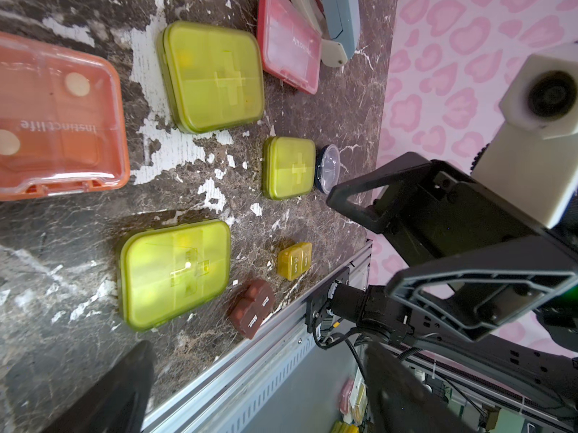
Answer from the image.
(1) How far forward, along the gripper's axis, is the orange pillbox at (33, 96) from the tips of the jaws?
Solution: About 2.7 in.
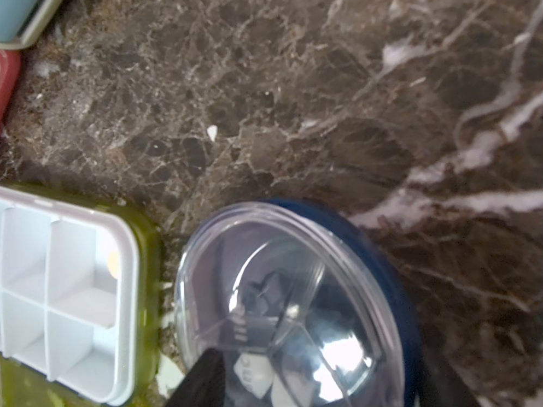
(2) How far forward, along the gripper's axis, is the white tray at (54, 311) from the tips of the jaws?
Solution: About 1.3 in.
